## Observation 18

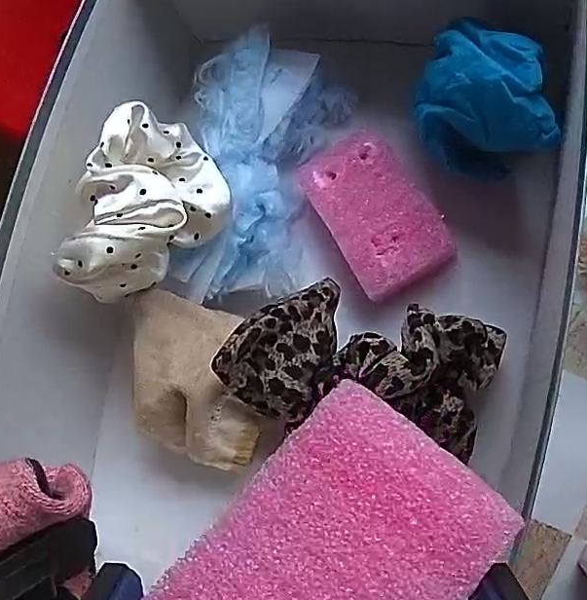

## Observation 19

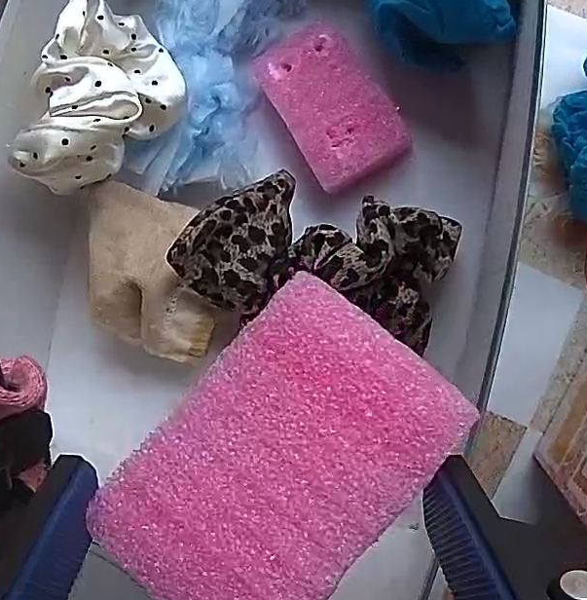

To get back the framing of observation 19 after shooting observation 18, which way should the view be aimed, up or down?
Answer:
down
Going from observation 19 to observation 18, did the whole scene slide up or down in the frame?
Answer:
down
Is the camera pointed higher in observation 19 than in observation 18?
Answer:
no
